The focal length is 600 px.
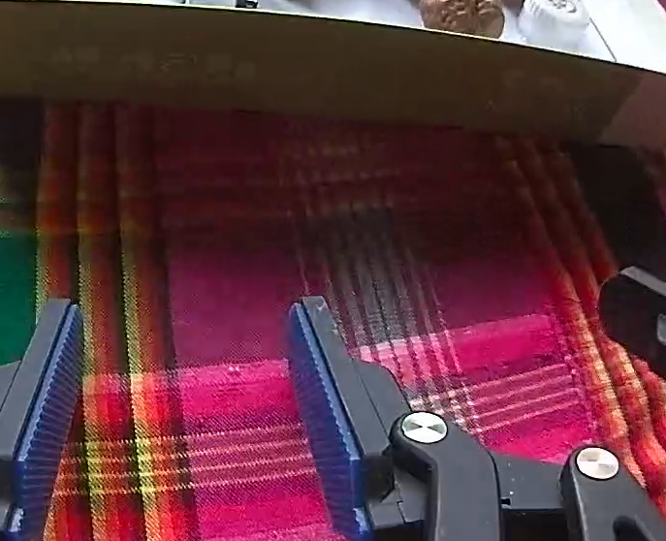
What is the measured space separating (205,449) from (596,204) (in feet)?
0.454

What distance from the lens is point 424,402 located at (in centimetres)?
13.6

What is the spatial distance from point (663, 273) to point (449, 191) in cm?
8.0

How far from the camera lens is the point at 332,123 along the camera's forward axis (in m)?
0.170

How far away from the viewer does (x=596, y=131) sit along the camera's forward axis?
188 millimetres

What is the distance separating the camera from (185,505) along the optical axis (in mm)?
112

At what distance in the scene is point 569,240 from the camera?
0.170 metres

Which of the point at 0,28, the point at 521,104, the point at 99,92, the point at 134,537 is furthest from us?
the point at 521,104

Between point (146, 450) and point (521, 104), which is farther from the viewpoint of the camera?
point (521, 104)

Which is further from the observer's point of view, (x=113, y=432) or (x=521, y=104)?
(x=521, y=104)

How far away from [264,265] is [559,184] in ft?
0.328

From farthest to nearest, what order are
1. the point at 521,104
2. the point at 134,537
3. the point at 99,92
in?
the point at 521,104, the point at 99,92, the point at 134,537

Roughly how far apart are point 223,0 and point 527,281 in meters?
0.114

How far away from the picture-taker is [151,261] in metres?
0.136

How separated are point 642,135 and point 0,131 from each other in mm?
212

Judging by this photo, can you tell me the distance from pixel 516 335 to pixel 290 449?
0.065 m

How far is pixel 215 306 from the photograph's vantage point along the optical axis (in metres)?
0.135

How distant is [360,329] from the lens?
14.1cm

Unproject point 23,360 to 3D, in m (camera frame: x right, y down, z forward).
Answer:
(-0.051, 0.017, 0.091)

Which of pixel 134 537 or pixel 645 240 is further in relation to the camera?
pixel 645 240

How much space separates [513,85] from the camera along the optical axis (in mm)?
166

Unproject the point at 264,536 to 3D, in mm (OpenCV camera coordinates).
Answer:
(-11, 54, 113)

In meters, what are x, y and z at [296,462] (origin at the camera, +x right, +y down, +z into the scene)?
(-0.006, 0.041, 0.122)
